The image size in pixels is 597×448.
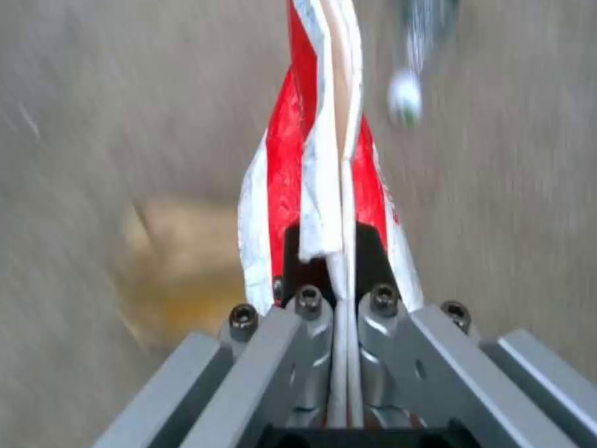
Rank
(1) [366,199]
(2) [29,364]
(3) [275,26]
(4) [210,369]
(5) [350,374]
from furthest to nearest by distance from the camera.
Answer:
(3) [275,26] → (2) [29,364] → (1) [366,199] → (5) [350,374] → (4) [210,369]

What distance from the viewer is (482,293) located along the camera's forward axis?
31.8 centimetres

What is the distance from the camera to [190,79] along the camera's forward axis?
37.6 cm

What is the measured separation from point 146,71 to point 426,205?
340 millimetres

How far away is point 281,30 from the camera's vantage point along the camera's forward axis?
0.40 m

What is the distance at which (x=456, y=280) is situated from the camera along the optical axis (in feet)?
1.05

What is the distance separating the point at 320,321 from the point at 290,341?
0.055 feet

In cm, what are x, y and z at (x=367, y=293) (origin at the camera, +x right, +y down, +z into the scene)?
(2.1, 1.6, 10.0)

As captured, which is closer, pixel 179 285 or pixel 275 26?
pixel 179 285

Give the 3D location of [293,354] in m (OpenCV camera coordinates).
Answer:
(-0.001, 0.024, 0.079)

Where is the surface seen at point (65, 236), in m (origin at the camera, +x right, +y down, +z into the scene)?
(-0.240, 0.010, 0.329)

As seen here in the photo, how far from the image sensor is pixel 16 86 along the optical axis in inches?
14.78

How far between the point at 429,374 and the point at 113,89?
412mm

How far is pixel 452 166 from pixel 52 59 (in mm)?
477

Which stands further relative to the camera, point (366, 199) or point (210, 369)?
point (366, 199)

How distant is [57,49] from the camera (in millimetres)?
388

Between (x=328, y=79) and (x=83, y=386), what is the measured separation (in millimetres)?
311

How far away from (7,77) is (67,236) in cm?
18.5

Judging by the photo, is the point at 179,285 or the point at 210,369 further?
the point at 179,285

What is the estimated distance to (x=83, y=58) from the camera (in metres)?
0.38

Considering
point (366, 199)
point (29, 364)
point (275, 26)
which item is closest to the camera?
point (366, 199)

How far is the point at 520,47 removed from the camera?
0.39 metres

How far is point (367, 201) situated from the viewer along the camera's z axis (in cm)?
13.6
